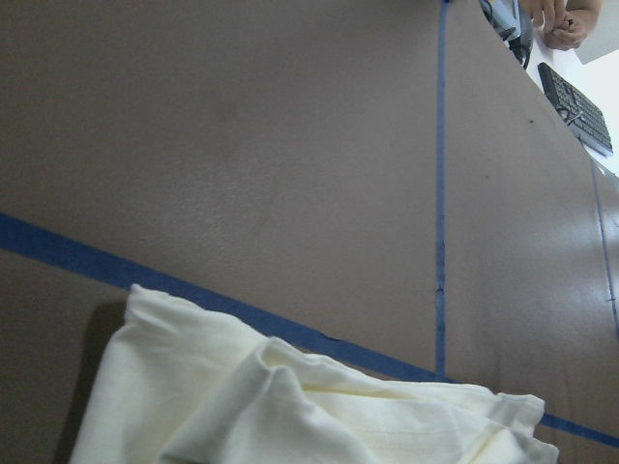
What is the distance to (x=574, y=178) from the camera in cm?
58.9

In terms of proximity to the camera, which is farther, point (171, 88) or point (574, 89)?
point (574, 89)

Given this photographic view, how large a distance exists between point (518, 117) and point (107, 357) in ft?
1.595

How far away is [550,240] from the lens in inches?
18.49

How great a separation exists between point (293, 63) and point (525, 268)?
0.936ft

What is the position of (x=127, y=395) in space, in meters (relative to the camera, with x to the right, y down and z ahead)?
(-0.059, 0.052, 0.145)

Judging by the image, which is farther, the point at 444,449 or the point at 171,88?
the point at 444,449

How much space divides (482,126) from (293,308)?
30.0 centimetres

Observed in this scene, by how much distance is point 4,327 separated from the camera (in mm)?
129

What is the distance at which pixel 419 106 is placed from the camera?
1.111ft

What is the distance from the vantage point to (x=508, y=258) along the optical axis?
384 millimetres

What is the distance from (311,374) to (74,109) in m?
0.134

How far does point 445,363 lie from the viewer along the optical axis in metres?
0.279

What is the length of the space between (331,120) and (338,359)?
133mm

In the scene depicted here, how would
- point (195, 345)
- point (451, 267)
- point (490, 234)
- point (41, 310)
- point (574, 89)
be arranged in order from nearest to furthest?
point (41, 310) → point (195, 345) → point (451, 267) → point (490, 234) → point (574, 89)

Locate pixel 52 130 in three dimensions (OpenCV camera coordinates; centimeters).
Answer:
(-8.7, -3.5, 15.2)

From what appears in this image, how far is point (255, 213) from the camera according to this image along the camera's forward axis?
0.670 feet

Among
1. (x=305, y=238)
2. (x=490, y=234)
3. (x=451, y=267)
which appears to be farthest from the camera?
(x=490, y=234)

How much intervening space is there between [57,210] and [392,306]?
0.579 feet

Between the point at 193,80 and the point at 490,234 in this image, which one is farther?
the point at 490,234

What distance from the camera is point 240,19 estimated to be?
0.228m

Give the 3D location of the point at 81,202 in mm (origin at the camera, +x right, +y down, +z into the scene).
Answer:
(-78, -11, 153)

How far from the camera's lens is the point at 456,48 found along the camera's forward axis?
418 mm
